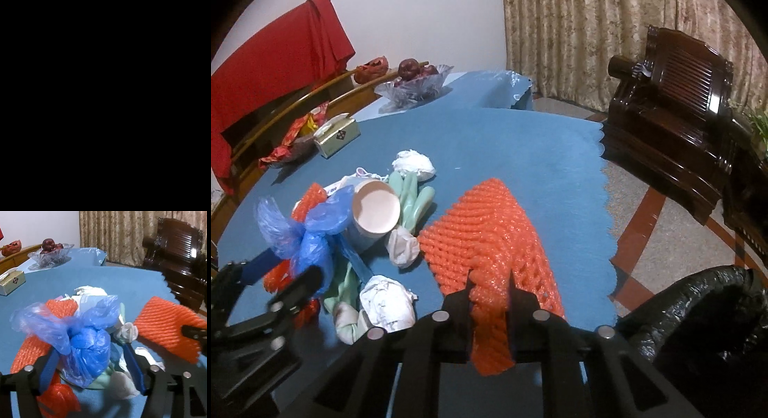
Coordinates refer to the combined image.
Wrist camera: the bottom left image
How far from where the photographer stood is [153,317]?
0.21 meters

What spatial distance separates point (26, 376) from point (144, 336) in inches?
7.38

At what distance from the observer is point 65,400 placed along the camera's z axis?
100mm

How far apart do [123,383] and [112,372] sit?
0.073 ft

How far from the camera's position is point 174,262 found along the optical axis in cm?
133.5

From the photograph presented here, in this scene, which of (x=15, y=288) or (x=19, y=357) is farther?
(x=15, y=288)

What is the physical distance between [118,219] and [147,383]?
7.687 feet

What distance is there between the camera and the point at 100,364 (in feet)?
0.40

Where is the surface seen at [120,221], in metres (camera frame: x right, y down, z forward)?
(0.347, -1.623, 1.645)

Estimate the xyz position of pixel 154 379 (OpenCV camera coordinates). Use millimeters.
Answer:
(34, 41, 65)

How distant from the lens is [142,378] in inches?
2.73

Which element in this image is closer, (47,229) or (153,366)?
(153,366)

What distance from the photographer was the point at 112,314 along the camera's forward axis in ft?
0.49

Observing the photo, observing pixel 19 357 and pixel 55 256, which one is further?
pixel 55 256

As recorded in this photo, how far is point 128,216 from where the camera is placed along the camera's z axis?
152.1cm

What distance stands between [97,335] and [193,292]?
1322 millimetres

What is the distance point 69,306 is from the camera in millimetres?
152
